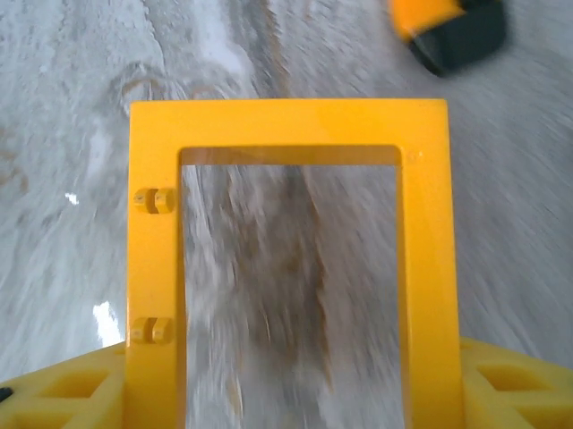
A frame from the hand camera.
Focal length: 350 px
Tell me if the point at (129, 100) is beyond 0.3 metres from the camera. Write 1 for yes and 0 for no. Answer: 0
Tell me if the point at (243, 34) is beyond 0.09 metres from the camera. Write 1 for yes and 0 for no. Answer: 1
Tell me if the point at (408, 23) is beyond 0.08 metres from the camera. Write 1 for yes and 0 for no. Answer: 1
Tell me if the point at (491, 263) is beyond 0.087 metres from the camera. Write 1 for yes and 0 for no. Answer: 1
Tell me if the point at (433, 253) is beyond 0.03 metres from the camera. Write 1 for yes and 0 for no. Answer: 1
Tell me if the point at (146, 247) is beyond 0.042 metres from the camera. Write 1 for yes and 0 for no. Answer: 1
